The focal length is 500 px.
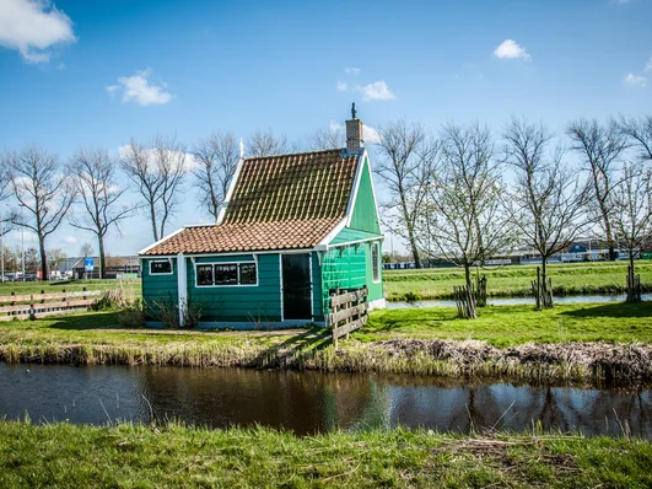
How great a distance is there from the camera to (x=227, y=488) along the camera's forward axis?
510 cm

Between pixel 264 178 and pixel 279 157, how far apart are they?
1.34 meters

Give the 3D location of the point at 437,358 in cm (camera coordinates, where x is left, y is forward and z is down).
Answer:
(-263, 1172, 267)

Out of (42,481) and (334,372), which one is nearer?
(42,481)

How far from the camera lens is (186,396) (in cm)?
1012

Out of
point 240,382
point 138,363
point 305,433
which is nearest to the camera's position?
point 305,433

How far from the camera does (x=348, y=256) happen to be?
724 inches

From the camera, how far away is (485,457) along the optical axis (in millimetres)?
5692

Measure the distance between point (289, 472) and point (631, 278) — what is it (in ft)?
58.2

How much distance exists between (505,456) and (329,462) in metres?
2.02

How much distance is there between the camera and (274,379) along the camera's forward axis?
11474mm

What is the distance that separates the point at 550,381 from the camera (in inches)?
405

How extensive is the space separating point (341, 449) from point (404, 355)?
240 inches

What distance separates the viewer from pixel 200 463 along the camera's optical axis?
19.1ft

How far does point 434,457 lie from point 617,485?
182 centimetres

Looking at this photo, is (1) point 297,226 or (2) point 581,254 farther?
(2) point 581,254

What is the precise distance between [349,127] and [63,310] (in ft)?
55.3

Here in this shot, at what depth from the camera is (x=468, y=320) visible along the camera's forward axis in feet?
52.5

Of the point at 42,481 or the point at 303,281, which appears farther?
the point at 303,281

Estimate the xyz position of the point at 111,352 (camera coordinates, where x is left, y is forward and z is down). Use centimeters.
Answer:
(615, 1417, 307)

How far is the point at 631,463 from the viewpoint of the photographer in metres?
5.36

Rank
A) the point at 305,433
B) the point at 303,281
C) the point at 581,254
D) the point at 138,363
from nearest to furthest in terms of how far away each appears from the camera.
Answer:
the point at 305,433, the point at 138,363, the point at 303,281, the point at 581,254

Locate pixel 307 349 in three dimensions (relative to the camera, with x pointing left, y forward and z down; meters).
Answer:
(0.48, 12.93, 2.73)
